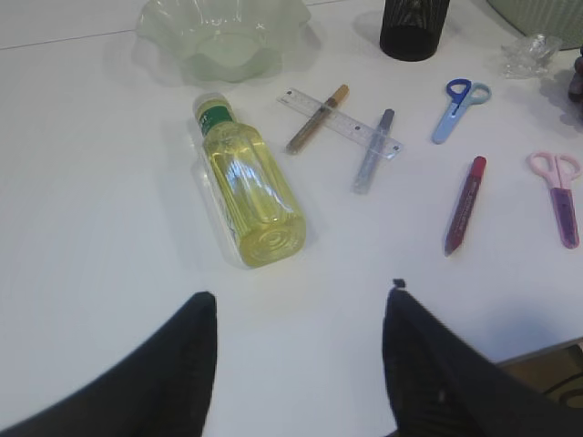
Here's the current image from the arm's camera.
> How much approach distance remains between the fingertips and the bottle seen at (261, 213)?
About 24 centimetres
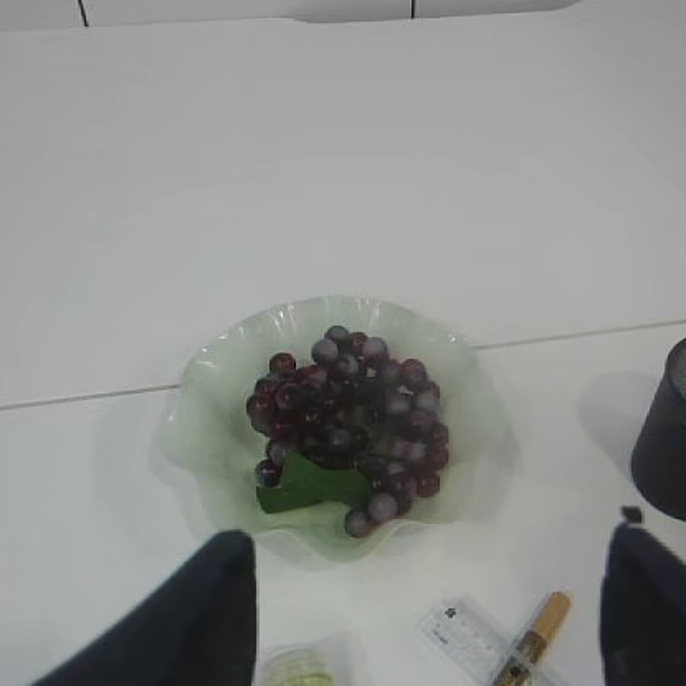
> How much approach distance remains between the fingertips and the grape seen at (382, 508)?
About 34 centimetres
